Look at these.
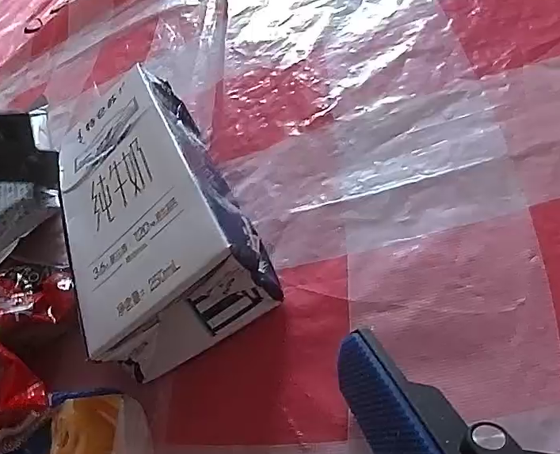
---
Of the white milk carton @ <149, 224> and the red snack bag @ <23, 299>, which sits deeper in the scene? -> red snack bag
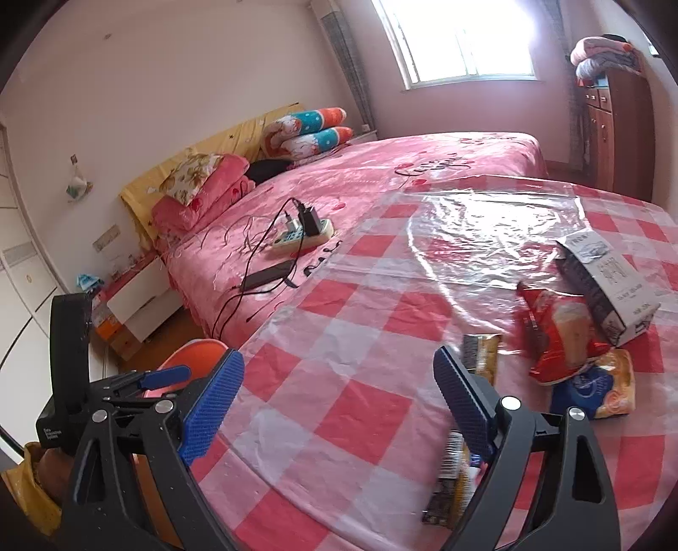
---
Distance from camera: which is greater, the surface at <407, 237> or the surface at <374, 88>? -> surface at <374, 88>
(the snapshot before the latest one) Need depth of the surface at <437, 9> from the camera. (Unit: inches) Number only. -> 7.4
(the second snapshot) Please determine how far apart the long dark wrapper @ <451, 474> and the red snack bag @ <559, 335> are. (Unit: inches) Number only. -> 4.3
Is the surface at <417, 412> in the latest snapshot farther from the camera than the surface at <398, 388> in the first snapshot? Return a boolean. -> true
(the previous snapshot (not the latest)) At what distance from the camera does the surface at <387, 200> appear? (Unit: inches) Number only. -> 6.0
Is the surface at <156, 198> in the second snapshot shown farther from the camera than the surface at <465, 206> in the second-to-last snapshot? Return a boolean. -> true
